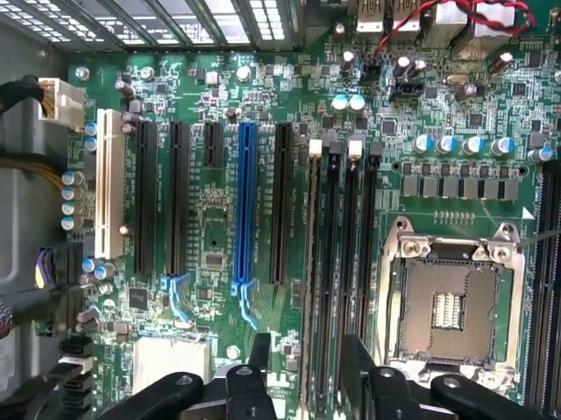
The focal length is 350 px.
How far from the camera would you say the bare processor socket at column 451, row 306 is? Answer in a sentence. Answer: The distance between the lens and the bare processor socket at column 451, row 306 is 7.6 inches.
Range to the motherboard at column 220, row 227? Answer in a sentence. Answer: The distance from the camera to the motherboard at column 220, row 227 is 8.1 inches.
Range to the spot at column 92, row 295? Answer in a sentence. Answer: As far as I can tell, the spot at column 92, row 295 is 8.5 inches from the camera.
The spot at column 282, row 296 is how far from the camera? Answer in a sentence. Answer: The spot at column 282, row 296 is at a depth of 8.0 inches.
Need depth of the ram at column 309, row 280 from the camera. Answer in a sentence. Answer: The distance between the lens and the ram at column 309, row 280 is 7.8 inches.
